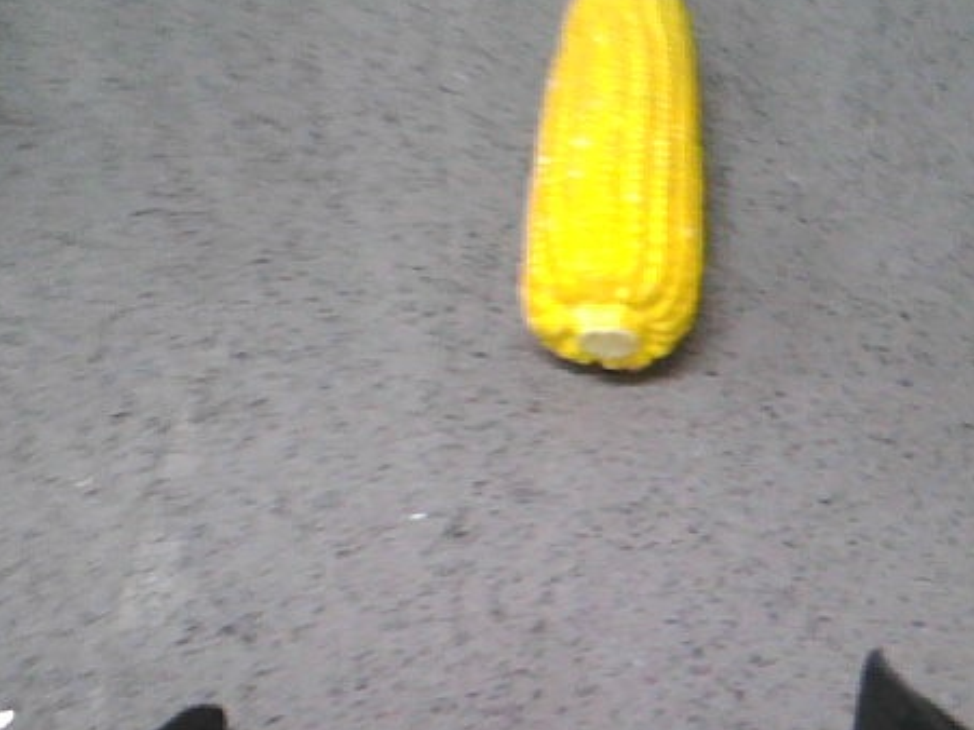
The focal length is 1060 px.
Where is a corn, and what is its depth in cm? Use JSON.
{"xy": [612, 232], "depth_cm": 29.1}
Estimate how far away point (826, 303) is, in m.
0.34
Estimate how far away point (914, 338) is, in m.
0.33
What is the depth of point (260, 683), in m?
0.27
